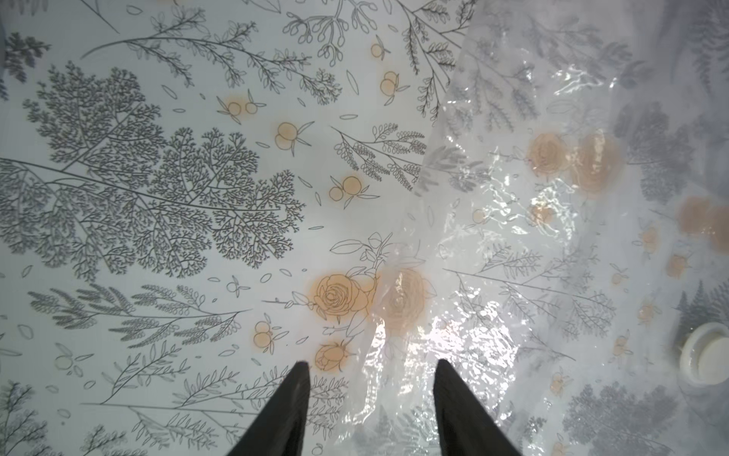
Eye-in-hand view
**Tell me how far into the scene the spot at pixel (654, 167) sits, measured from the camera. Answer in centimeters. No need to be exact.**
about 19 cm

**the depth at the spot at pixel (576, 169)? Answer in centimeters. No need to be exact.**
about 18 cm

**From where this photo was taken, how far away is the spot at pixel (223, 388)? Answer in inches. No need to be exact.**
about 6 in

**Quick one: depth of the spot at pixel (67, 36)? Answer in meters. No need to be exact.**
about 0.13 m

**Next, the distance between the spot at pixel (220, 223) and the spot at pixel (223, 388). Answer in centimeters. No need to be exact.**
about 10 cm

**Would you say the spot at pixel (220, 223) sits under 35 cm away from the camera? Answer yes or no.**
yes

